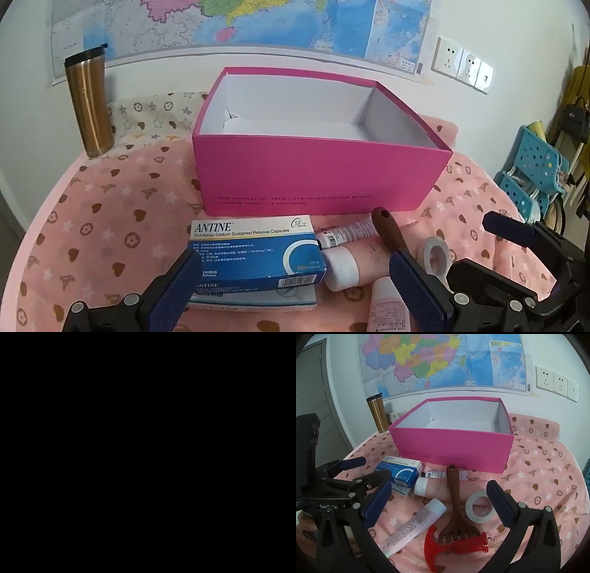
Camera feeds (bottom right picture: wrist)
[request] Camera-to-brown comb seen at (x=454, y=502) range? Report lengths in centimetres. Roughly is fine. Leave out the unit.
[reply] 18
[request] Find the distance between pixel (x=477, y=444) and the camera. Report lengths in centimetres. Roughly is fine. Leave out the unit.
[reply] 20
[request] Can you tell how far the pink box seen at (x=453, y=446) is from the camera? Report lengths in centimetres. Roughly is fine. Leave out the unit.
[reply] 23
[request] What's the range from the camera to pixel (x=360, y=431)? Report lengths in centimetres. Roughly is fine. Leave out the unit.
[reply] 99
